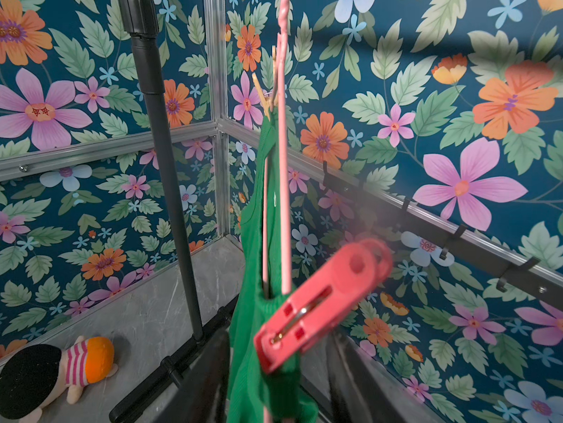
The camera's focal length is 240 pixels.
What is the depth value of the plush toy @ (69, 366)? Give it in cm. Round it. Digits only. 47
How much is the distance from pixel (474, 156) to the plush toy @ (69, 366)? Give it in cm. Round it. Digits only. 80
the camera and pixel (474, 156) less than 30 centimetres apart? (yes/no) No.
